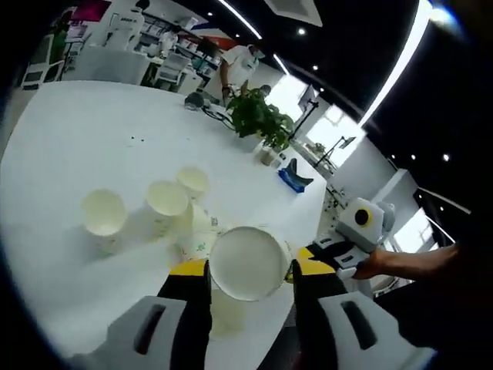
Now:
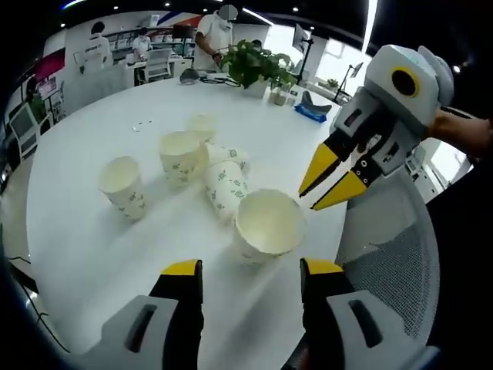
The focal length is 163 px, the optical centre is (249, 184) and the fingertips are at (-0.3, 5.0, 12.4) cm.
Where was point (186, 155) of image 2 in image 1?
[171, 216]
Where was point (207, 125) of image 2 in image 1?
[198, 185]
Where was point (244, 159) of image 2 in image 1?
[224, 229]
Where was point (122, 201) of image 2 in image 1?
[101, 240]
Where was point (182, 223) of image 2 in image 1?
[153, 272]
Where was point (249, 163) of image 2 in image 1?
[224, 233]
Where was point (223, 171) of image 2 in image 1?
[203, 243]
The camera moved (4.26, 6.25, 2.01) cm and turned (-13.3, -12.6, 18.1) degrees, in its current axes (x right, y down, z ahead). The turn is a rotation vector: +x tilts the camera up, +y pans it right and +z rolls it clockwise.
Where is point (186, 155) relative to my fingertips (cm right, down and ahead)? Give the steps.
In image 1: (171, 216)
Lens distortion: too large to triangulate
Depth ≈ 23.0 cm
Right of the camera ≈ -9.5 cm
Down from the camera ≈ -4.4 cm
From the fingertips = (right, down, depth) - fingertips = (-9.5, -4.4, 23.0) - (-0.3, 5.0, 12.4) = (-9.2, -9.4, 10.6) cm
Between the fingers? no
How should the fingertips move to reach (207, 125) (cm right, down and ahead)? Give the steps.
In image 1: (198, 185)
Lens distortion: too large to triangulate
Depth ≈ 30.2 cm
Right of the camera ≈ -8.4 cm
Down from the camera ≈ -11.8 cm
From the fingertips = (right, down, depth) - fingertips = (-8.4, -11.8, 30.2) - (-0.3, 5.0, 12.4) = (-8.1, -16.8, 17.8) cm
Between the fingers? no
